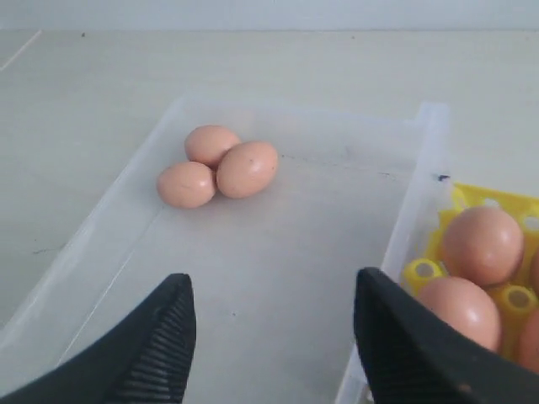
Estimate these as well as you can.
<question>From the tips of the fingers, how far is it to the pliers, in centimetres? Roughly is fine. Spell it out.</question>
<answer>Not in view</answer>
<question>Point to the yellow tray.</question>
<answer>472,198</answer>
